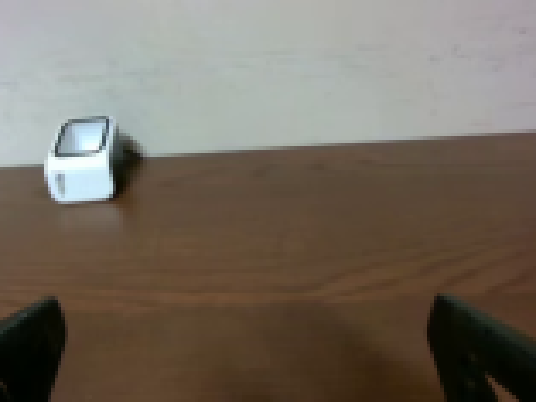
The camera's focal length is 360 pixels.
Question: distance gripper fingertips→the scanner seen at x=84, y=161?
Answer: 44.8 cm

